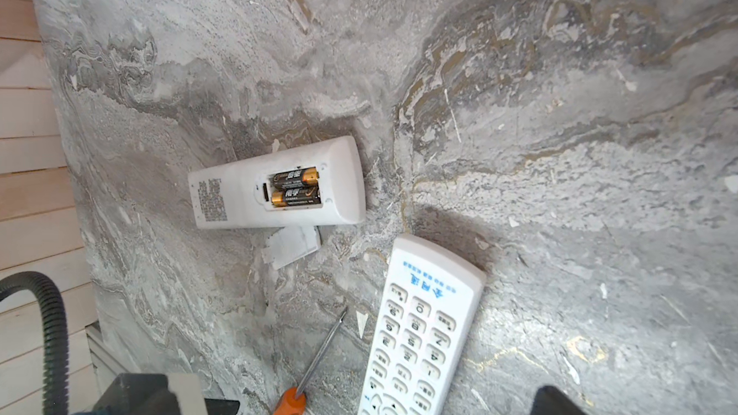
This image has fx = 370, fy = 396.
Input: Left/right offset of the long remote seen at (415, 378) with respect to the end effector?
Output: For the fingers to line up with the long remote seen at (415, 378), the hand should shift 3.7 cm to the right.
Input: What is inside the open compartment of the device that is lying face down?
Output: Two batteries
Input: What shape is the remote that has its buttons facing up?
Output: It is a long, narrow rectangle with rounded corners.
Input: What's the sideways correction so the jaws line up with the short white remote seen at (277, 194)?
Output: With respect to the gripper tips, the lateral displacement of the short white remote seen at (277, 194) is 4.8 cm to the left.
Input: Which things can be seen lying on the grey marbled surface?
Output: There are two white remotes, a small loose cover and a screwdriver.
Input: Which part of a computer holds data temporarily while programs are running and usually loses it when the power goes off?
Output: RAM
